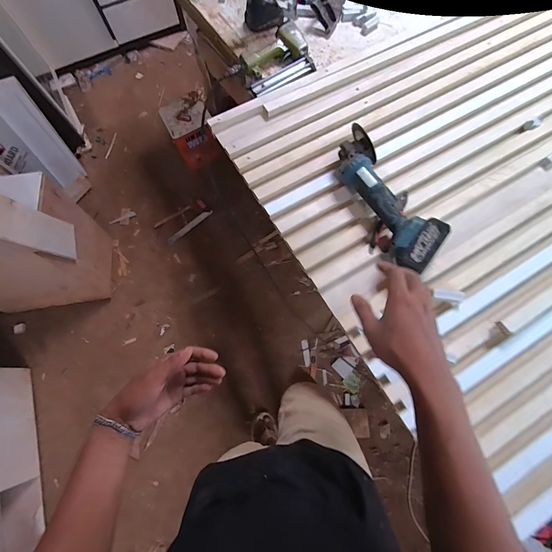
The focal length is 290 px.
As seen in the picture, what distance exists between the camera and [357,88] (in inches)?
31.21

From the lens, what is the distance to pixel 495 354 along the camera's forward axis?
1.834ft

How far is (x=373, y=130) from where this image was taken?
73.7 cm

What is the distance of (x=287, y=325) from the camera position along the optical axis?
151.7cm

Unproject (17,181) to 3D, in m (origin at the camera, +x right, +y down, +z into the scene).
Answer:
(-0.993, -0.364, 1.102)

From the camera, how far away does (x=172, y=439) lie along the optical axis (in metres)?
1.36

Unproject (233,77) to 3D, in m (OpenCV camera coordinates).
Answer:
(-0.126, -0.583, 0.845)

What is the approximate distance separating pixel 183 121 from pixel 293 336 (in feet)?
4.48

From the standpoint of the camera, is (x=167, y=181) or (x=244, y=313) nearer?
(x=244, y=313)

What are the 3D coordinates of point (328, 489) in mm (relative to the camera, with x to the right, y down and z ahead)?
(72, 293, 394)

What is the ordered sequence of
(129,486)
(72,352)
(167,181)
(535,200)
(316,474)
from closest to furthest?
(316,474) < (535,200) < (129,486) < (72,352) < (167,181)

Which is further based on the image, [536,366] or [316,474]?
[536,366]

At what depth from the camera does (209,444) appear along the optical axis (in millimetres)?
1348

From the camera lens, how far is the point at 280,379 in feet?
4.70

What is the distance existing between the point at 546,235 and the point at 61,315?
1968mm

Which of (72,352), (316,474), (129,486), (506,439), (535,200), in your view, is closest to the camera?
(316,474)

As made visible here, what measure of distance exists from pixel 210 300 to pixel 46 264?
75.3cm

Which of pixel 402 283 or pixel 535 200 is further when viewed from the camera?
pixel 535 200

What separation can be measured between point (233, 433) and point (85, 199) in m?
1.62

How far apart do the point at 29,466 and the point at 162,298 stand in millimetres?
985

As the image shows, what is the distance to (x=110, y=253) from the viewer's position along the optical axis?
5.405ft

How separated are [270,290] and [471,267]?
1.06 meters

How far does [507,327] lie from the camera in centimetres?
55.1
